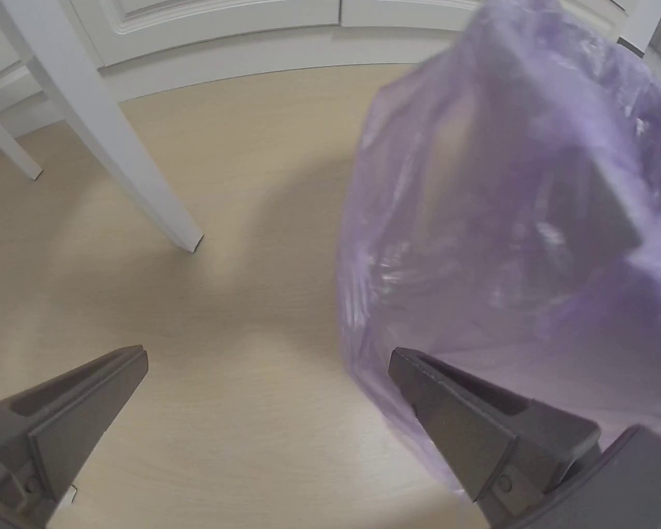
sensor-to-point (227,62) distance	353 mm
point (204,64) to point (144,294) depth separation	90 mm
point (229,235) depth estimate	287 mm
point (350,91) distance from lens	394 mm
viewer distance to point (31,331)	208 mm
